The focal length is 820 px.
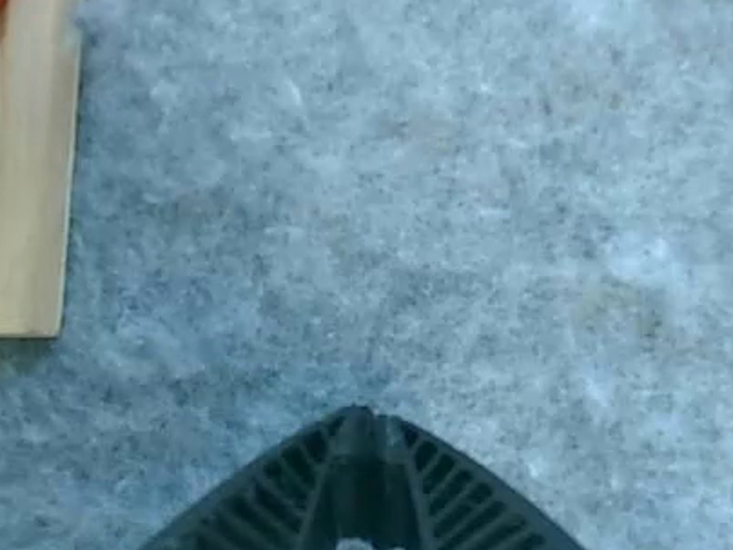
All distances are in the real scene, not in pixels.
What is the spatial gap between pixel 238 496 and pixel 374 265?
0.047 metres

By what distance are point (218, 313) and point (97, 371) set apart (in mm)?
23

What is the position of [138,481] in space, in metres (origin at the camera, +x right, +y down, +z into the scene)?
(-0.038, 0.034, 0.140)

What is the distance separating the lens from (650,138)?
132 millimetres

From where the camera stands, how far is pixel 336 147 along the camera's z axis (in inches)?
5.53

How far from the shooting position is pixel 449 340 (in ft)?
0.437

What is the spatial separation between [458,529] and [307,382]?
0.150 feet

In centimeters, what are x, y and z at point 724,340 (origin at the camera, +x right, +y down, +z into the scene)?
(5.7, 1.0, 12.6)

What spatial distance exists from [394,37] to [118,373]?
0.243 ft

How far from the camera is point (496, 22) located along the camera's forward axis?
0.139m

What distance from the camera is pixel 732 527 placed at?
12.2cm

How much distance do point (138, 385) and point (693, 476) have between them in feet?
0.301

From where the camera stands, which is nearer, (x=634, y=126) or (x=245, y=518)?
(x=245, y=518)

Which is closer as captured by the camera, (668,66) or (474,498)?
(474,498)

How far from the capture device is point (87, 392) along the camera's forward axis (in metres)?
0.143

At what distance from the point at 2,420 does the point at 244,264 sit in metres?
0.049

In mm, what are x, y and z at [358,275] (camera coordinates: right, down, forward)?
(-1, 0, 137)

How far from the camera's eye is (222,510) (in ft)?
0.333

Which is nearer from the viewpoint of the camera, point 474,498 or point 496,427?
point 474,498

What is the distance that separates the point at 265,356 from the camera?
0.455 ft

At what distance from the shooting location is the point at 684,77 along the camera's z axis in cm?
13.3
